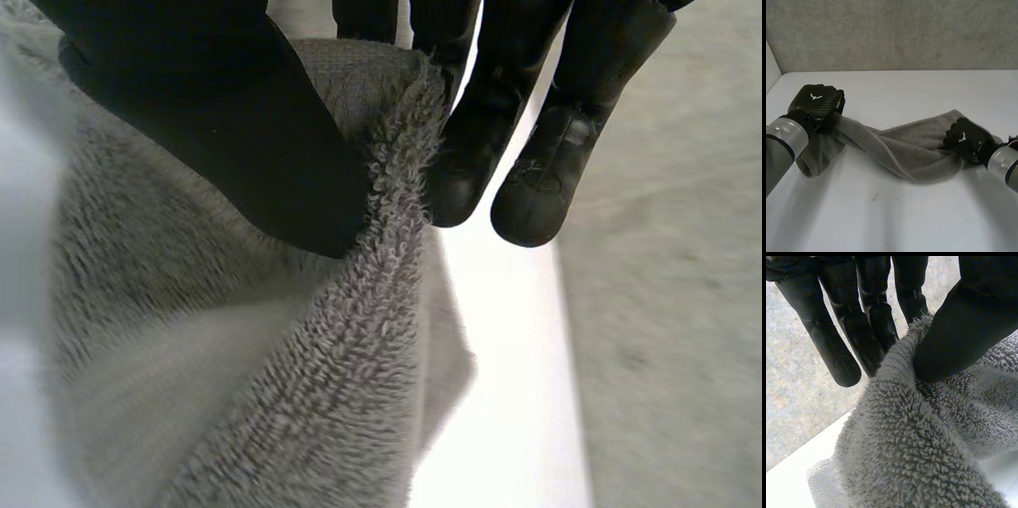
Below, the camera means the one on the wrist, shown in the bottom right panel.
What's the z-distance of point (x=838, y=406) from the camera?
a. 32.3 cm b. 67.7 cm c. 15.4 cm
b.

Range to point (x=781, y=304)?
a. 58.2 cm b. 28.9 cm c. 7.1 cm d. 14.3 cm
a.

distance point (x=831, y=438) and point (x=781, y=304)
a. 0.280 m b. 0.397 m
b.

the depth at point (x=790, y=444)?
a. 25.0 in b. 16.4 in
a.

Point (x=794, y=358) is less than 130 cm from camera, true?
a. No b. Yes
b.

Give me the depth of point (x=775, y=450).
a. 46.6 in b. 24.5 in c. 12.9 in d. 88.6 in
b.

